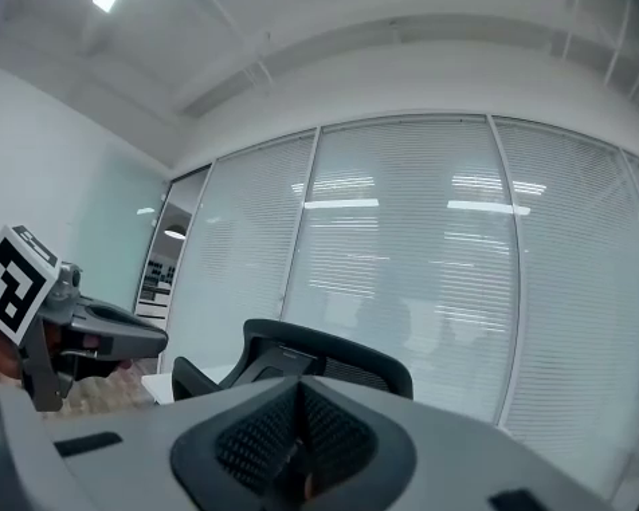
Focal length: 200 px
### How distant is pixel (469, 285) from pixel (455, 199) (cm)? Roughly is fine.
37 cm

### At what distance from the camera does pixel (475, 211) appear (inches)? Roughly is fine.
30 in

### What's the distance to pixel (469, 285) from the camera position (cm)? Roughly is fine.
68 cm

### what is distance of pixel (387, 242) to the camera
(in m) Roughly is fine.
0.85 m

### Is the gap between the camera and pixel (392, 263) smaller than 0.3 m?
No

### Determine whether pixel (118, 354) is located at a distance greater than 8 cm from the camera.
Yes

